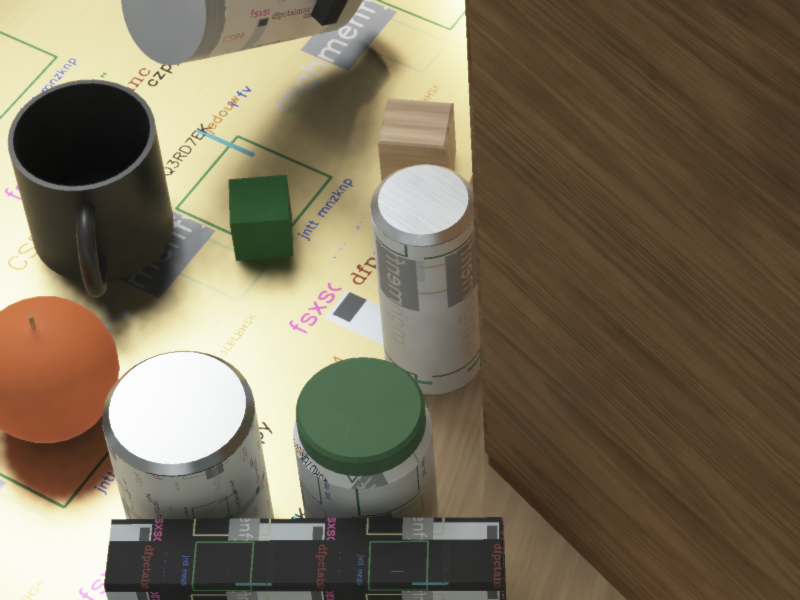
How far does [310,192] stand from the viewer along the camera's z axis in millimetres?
1426

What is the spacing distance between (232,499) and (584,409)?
18.1 centimetres

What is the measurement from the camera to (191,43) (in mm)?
1348

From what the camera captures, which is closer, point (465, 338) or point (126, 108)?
point (465, 338)

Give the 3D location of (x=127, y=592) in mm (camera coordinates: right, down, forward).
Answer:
(-129, 138, 1178)

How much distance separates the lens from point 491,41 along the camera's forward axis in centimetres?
103.8

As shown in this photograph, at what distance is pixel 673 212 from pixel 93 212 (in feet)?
1.450

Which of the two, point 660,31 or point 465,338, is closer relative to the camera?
point 660,31

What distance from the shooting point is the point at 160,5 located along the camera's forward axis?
1358 mm

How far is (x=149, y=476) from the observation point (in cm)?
118.7

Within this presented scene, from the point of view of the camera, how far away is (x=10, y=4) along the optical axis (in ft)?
5.027

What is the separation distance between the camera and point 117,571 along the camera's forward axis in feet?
3.863

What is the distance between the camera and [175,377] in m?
1.213

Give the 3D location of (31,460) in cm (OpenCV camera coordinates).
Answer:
(-19.5, 8.5, 132.2)

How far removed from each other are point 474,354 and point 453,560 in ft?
0.576

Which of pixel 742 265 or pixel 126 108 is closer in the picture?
pixel 742 265

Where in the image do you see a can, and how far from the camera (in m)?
(428, 275), 1.247 m

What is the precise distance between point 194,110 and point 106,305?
149 millimetres
